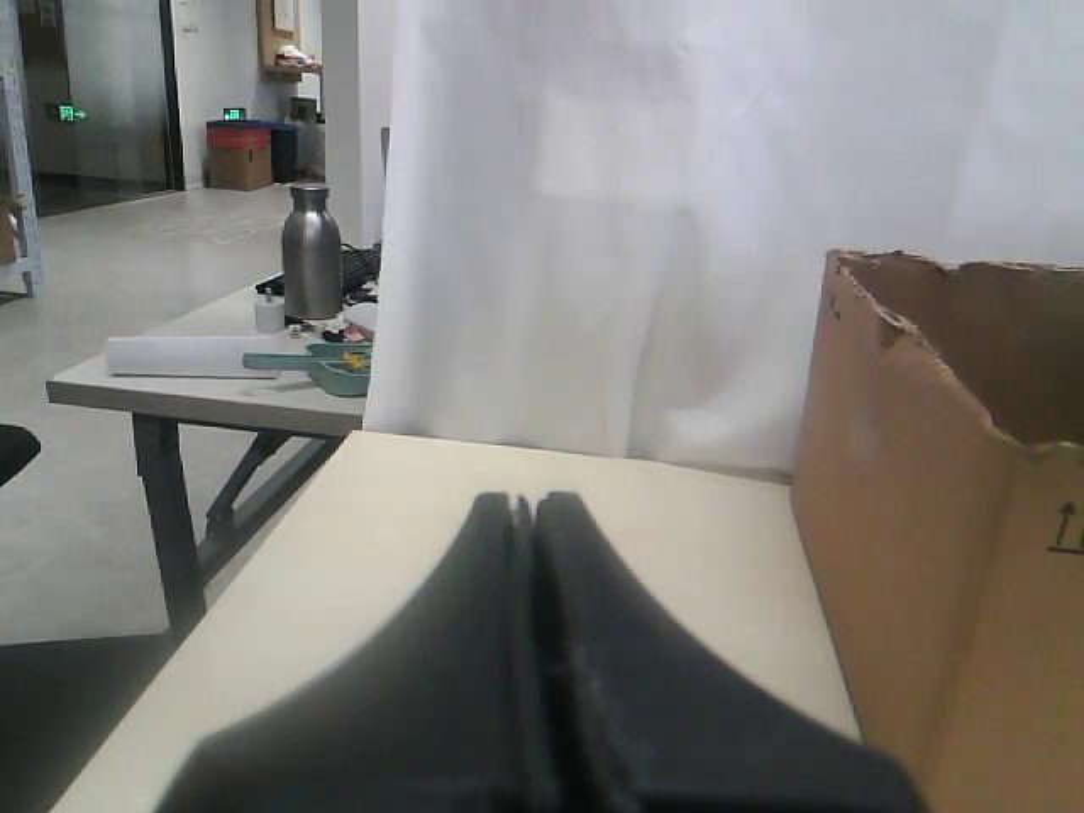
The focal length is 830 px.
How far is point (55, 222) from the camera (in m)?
4.770
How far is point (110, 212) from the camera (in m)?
5.079
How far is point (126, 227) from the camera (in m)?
4.725
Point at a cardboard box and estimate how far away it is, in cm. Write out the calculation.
Position in the image: (239, 168)
Endpoints: (211, 169), (271, 167)
Size in the image = √((271 - 211)² + (169 - 167)²) = 60 px
Real size ≈ 38.6 cm
Distance = focal length × real size / size in the image = 830 × 38.6 / 60 = 534.0 cm
